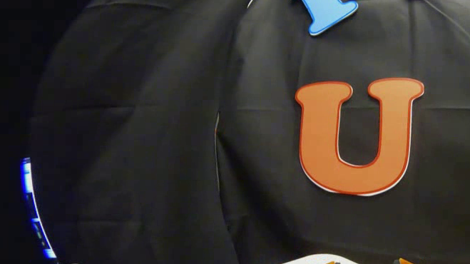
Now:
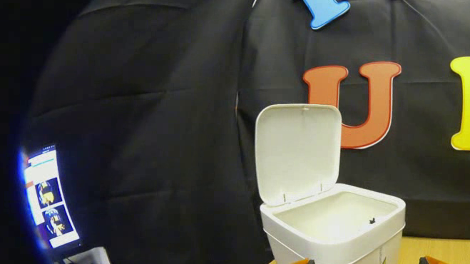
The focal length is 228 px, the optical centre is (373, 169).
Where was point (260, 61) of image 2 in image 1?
[247, 74]
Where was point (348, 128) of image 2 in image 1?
[351, 167]
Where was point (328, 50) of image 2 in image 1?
[329, 62]
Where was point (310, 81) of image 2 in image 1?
[304, 102]
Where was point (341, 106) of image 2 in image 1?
[343, 137]
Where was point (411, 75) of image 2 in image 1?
[436, 97]
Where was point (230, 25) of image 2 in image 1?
[218, 30]
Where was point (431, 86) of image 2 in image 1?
[464, 114]
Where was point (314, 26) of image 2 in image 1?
[312, 31]
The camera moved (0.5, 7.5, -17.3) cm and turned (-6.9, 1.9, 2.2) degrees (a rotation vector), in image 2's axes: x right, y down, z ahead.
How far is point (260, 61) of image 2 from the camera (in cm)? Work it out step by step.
Same point in image 1: (247, 74)
Lens distortion: too large to triangulate
Depth by eye ~ 66.1 cm
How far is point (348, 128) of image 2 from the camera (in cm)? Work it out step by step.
Same point in image 1: (351, 167)
Lens distortion: too large to triangulate
Depth by eye ~ 68.6 cm
